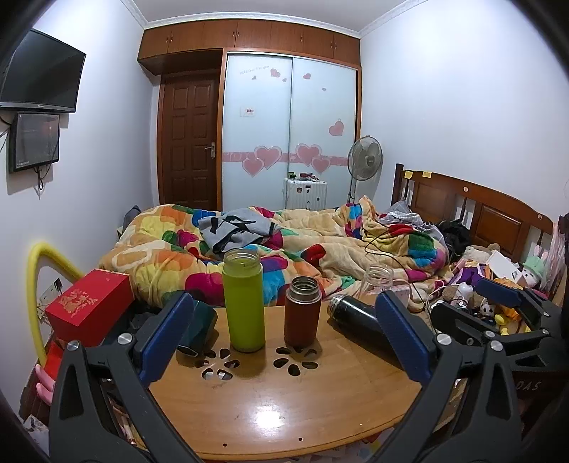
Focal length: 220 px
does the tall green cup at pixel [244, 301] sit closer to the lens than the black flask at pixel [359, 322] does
yes
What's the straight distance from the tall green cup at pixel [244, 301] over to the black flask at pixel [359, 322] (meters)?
0.218 m
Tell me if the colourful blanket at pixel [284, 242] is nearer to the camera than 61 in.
yes
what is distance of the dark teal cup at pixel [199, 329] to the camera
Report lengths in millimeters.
Around 321 mm.
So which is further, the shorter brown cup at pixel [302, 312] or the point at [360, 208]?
That's the point at [360, 208].
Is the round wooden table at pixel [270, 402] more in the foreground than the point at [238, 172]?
yes
